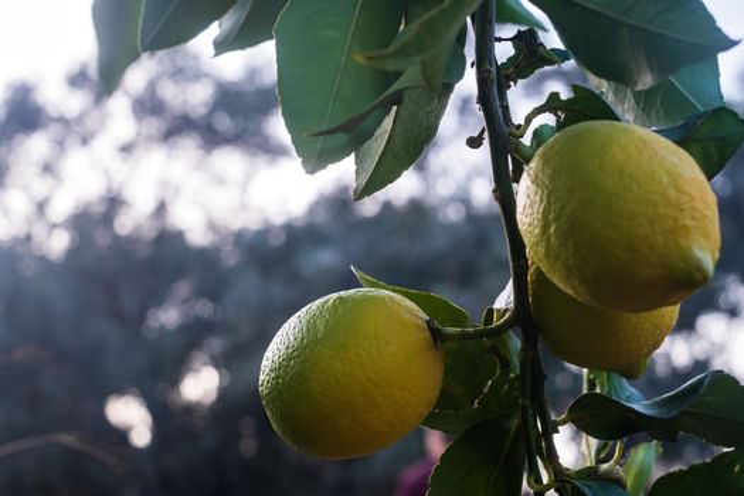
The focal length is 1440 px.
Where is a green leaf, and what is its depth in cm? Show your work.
Location: (398, 92)
Opposite edges: (312, 135), (464, 58)
Span in the image = sqrt((464 - 312)^2 + (135 - 58)^2) = 170 px
Actual span: about 6.3 cm
Distance = focal length * actual span / span in the image = 1440 * 6.3 / 170 = 53.4 cm
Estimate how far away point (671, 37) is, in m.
0.580
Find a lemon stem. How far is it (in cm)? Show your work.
Location: (472, 330)
Opposite edges: (432, 335), (515, 325)
Span in the image = sqrt((515 - 432)^2 + (335 - 325)^2) = 84 px
Actual span: about 3.3 cm
Distance = focal length * actual span / span in the image = 1440 * 3.3 / 84 = 56.6 cm
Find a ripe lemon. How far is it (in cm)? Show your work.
Location: (618, 217)
Opposite edges: (530, 162), (712, 274)
Span in the image = sqrt((712 - 530)^2 + (274 - 162)^2) = 214 px
Actual span: about 7.5 cm
Distance = focal length * actual span / span in the image = 1440 * 7.5 / 214 = 50.5 cm
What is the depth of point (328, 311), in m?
0.585
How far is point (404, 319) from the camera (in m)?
0.576
